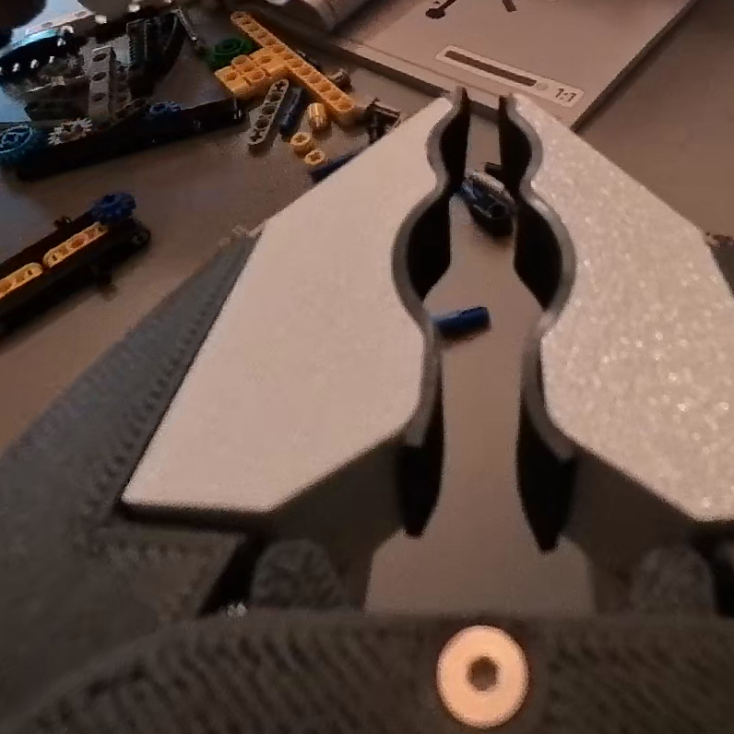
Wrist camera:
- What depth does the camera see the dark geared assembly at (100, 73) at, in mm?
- The dark geared assembly at (100, 73) sits about 320 millimetres away.
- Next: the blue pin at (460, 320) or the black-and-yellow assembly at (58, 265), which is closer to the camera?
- That would be the blue pin.
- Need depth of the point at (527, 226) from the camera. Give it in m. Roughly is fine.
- Somewhere near 0.10 metres.
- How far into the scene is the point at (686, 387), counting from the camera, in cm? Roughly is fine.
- 7 centimetres, roughly.
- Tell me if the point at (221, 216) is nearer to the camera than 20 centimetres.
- Nope
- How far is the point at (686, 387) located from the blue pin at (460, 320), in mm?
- approx 140 millimetres
